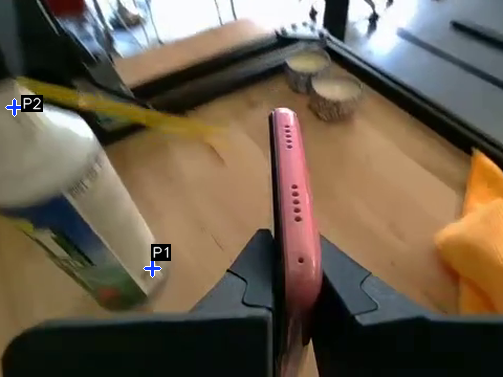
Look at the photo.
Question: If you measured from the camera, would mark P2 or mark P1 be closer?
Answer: mark P2

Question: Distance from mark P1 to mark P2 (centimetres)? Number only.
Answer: 16.1

